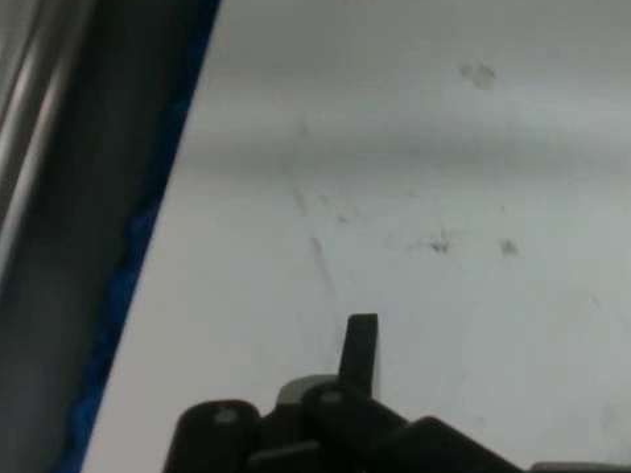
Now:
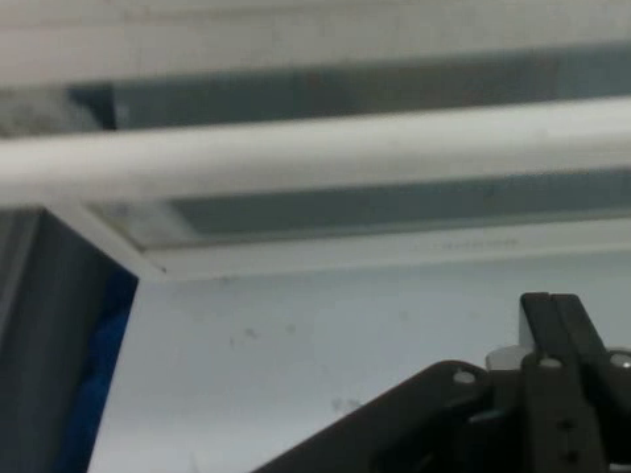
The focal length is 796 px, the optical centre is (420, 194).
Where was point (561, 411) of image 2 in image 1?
on the gripper
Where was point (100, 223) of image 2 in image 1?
out of view
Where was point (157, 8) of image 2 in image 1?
out of view
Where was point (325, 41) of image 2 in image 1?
out of view
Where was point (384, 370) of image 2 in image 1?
[515, 30]
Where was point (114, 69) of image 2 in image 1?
out of view
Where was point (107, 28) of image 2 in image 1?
out of view
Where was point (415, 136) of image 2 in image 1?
out of view
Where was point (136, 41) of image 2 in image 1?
out of view
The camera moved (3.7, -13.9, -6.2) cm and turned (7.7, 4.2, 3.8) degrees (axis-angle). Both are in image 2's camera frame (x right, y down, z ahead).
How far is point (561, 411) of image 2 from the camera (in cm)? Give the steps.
In image 1: it moves with the camera, so can't triangulate
Depth by eye ≈ 11.7 cm
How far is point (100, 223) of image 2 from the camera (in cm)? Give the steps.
In image 1: out of view, so can't triangulate
Depth by eye ≈ 38.9 cm
